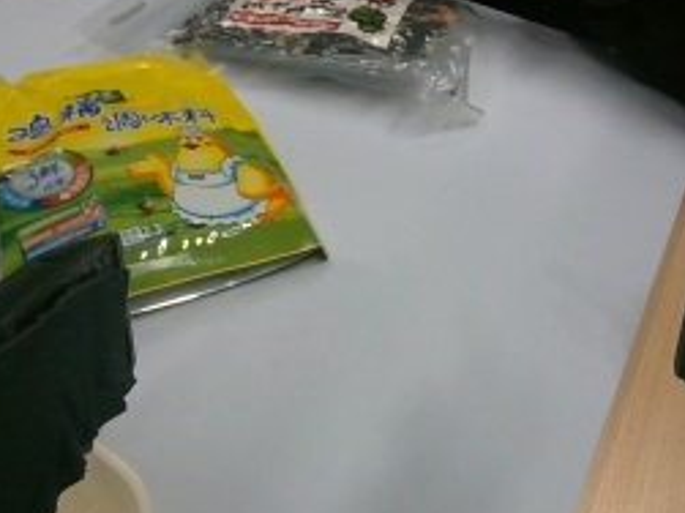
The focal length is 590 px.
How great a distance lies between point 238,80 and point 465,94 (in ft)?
0.469

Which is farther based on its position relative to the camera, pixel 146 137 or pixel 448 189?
pixel 448 189

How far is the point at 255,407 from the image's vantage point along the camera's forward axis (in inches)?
8.64

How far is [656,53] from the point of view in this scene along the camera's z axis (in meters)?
0.406

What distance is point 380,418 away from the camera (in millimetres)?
222

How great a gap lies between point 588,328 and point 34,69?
1.145 ft

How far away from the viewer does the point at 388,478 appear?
0.207 m

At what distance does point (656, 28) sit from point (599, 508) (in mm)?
325

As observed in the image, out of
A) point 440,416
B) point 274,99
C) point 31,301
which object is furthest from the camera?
point 274,99

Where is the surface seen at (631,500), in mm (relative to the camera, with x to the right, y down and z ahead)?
(113, 96, 232)

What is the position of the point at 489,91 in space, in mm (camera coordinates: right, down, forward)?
(101, -114, 404)

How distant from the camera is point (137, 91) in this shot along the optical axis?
344mm

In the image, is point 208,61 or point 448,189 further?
point 208,61

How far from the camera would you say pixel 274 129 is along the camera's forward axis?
13.52 inches

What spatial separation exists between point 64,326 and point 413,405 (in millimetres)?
173

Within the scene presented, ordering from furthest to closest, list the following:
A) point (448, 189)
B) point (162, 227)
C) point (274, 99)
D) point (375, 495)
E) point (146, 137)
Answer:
point (274, 99) > point (448, 189) > point (146, 137) > point (162, 227) > point (375, 495)

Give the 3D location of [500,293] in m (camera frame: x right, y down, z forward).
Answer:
(0.073, 0.017, 0.274)

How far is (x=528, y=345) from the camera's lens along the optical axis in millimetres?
255

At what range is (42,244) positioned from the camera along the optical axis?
0.772 feet

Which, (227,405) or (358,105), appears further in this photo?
(358,105)

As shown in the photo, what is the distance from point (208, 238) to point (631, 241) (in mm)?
218

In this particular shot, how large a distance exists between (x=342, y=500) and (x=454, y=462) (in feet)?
0.142

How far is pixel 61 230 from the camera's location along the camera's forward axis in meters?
0.241
